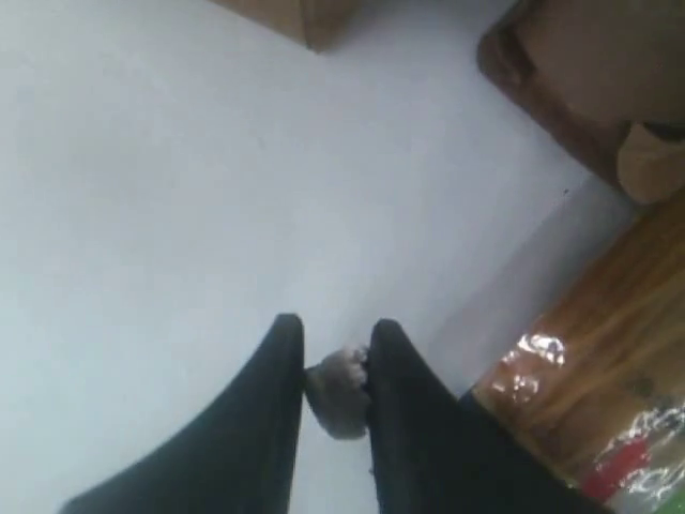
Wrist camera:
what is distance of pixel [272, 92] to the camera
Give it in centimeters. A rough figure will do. About 17 cm
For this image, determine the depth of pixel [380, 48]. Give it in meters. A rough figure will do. About 0.17 m
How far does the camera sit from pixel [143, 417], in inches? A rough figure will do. About 6 in
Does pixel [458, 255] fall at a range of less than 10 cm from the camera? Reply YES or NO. NO
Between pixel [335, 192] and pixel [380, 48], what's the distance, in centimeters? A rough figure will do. About 5 cm
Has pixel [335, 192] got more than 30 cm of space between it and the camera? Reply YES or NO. NO
